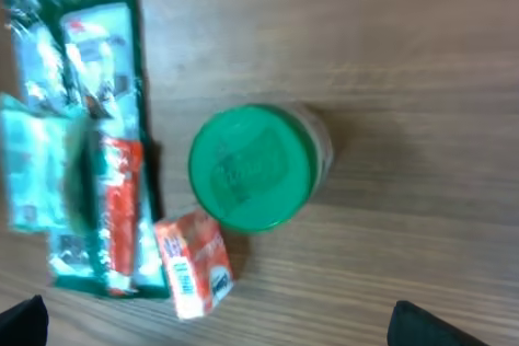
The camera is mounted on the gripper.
In this photo, the way the green lid located at (253, 165) must go, left or right, to reach the flat green plastic packet located at (107, 23) is left.
In image terms, the vertical direction the green lid located at (253, 165) must move to reach the flat green plastic packet located at (107, 23) is up.
Taking the red tube located at (122, 199) as reference, the green lid located at (253, 165) appears on the right side in the photo.
In image terms, the vertical direction the flat green plastic packet located at (107, 23) must move to reach the red tube located at (122, 199) is down.
Pushing the flat green plastic packet located at (107, 23) to the green lid located at (253, 165) moves it, in depth from the camera, closer
